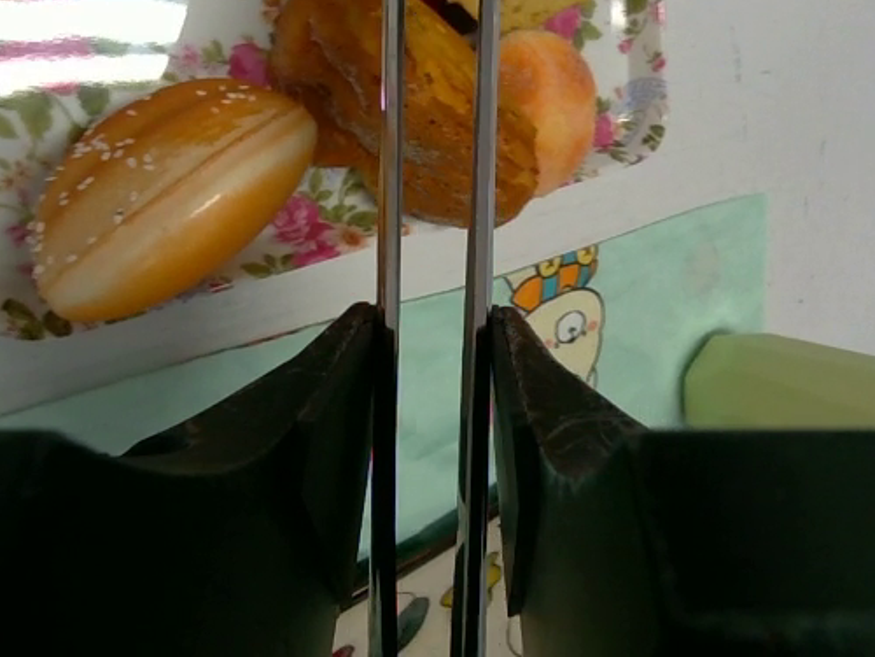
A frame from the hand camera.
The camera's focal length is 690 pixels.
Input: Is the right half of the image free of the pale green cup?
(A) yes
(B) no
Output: (B)
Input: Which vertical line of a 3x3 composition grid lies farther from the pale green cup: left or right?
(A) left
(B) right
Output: (A)
